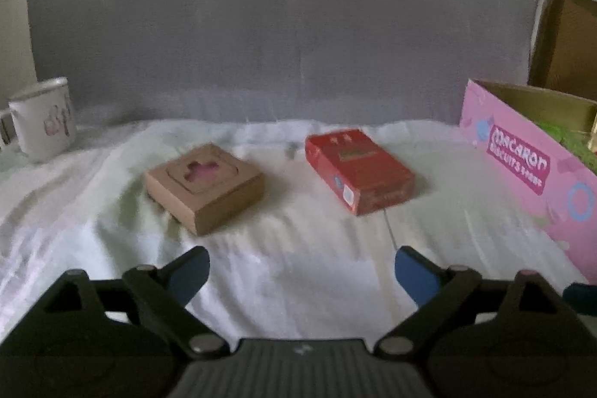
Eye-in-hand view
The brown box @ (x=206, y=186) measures 67 millimetres across.
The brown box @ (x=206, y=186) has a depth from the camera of 214 millimetres.
